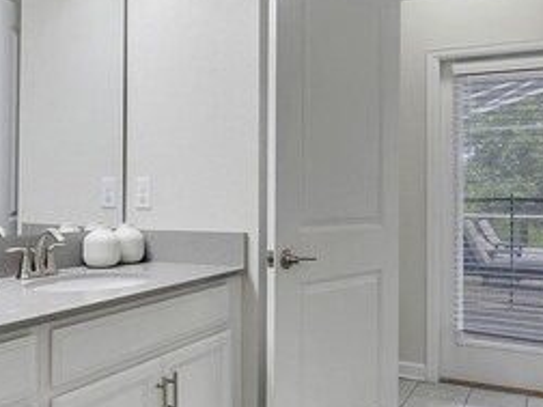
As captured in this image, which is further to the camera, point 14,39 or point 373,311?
point 373,311

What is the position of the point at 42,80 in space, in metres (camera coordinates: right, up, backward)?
(-0.83, 0.44, -2.07)

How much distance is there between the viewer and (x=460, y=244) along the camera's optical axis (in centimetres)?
360

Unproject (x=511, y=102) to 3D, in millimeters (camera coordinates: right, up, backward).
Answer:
(1410, 597, -3453)

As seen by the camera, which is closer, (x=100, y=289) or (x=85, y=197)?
(x=100, y=289)

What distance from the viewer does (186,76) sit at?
2.23 meters

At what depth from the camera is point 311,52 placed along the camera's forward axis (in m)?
2.11

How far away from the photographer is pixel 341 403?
227cm

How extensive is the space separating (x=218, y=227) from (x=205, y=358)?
50cm

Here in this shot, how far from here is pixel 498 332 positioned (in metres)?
3.49

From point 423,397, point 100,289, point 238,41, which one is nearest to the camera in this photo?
point 100,289

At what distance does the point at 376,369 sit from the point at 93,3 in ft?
6.11

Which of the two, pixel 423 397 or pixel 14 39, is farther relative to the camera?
pixel 423 397

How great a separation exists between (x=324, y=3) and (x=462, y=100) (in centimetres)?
169

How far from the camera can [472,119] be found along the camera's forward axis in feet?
11.6

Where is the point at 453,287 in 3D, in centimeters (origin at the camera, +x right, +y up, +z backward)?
(112, -52, -361)

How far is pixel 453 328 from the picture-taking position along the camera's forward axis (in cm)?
359

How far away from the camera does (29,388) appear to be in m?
1.26

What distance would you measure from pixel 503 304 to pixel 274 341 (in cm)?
205

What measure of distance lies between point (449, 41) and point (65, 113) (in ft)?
7.73

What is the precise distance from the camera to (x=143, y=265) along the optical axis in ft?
7.01

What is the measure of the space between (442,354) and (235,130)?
2238 millimetres

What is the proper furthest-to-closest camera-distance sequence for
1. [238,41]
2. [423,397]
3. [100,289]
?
[423,397]
[238,41]
[100,289]
